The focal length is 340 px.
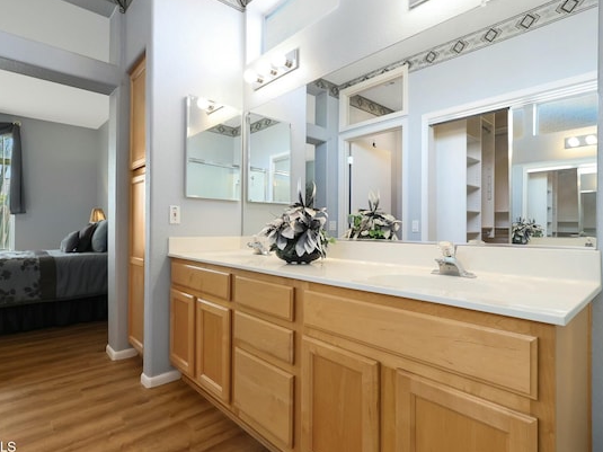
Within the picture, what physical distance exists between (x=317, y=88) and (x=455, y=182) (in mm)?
1040

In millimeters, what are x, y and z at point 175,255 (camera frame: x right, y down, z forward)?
(-804, 187, 2134)

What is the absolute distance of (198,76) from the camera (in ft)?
7.70

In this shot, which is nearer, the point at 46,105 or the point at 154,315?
the point at 154,315

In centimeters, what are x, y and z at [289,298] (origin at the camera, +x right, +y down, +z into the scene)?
(-5, 29, 135)

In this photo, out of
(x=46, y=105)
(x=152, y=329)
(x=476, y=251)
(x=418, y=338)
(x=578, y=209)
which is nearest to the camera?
(x=418, y=338)

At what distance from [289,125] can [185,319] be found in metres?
1.41

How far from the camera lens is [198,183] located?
2.33 metres

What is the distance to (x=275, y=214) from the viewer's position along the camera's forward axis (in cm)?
244

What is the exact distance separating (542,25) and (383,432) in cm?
152

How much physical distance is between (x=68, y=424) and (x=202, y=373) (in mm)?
692

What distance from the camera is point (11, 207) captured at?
5.19m

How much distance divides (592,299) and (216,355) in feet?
5.16

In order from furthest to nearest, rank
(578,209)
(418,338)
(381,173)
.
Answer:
1. (381,173)
2. (578,209)
3. (418,338)

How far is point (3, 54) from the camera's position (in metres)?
2.01

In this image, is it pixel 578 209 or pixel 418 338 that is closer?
pixel 418 338

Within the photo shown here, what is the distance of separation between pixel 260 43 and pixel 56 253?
3386mm

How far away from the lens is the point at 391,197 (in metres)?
1.71

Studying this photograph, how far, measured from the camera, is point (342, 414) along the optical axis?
3.79ft

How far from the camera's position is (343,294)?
3.82 feet

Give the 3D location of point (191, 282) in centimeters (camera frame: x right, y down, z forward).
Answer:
(-65, 33, 198)

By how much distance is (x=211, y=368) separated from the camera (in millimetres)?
1806
